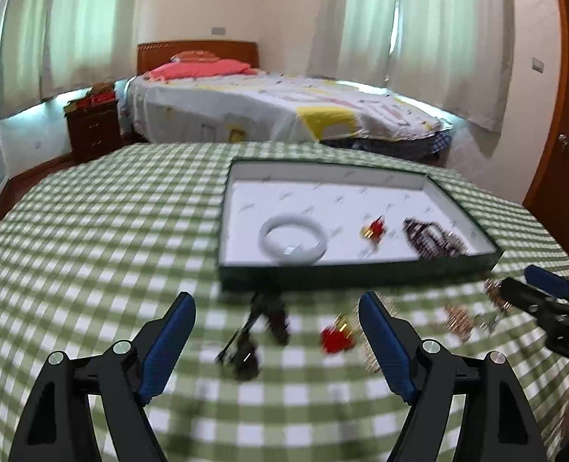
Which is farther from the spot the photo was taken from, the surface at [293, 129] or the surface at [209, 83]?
surface at [209, 83]
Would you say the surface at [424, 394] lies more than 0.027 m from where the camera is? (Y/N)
Y
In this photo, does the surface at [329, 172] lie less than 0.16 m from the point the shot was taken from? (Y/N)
N
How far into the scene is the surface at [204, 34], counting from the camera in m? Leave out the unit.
1.955
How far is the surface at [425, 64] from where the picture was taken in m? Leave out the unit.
1.255
